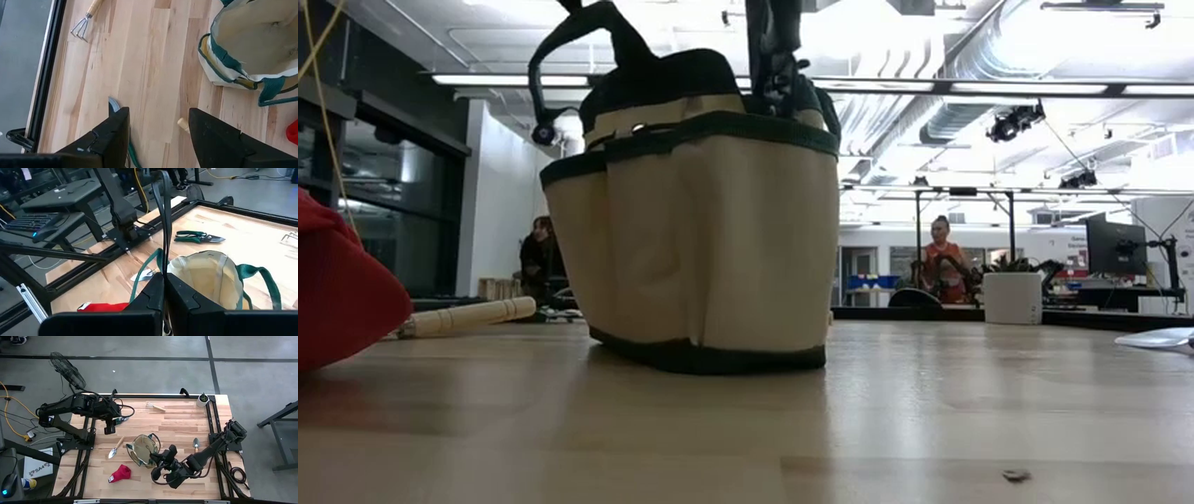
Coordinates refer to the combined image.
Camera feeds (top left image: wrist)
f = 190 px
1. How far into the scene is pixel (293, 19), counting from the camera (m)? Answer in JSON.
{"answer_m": 0.35}
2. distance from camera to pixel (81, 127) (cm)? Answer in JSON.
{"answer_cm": 44}
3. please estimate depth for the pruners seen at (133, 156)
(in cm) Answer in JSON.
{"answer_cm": 40}
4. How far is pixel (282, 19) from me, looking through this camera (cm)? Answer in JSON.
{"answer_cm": 36}
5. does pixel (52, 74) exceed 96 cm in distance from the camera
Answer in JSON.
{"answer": false}
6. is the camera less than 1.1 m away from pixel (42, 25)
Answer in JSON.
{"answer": false}
